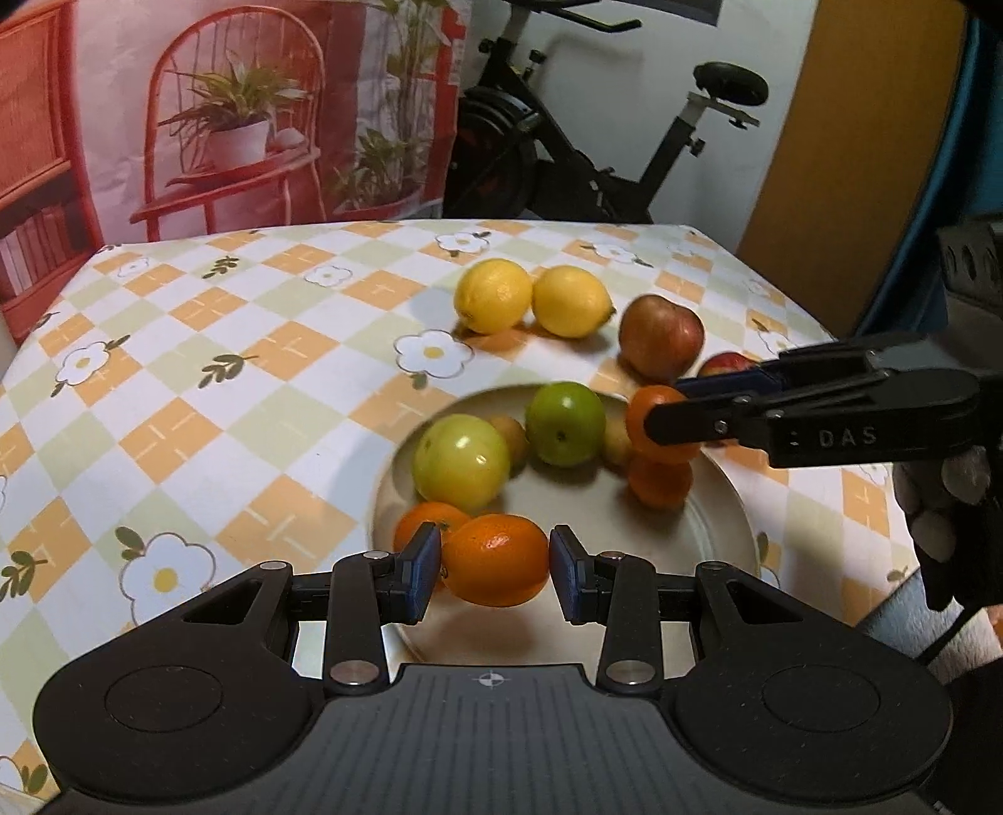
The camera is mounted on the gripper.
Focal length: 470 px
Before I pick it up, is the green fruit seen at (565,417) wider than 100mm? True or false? false
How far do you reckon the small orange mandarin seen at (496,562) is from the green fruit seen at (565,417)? Somewhere around 116mm.
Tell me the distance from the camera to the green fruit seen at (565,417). 243mm.
